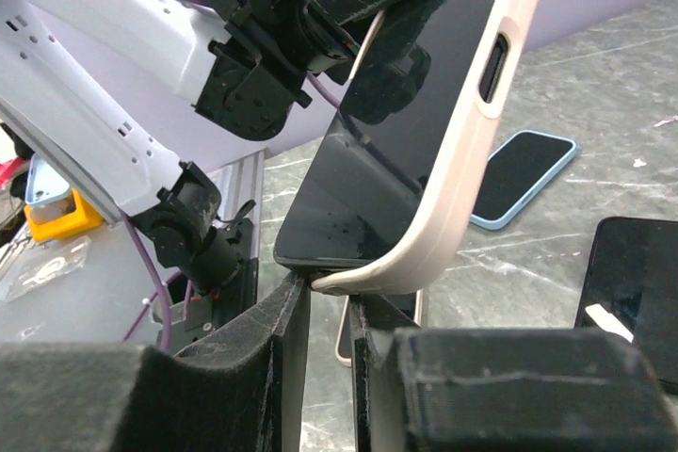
The phone seen at <642, 297> is positioned to the gripper's right.
Looking through the camera, the phone seen at <642, 297> is about 30.6 cm away.
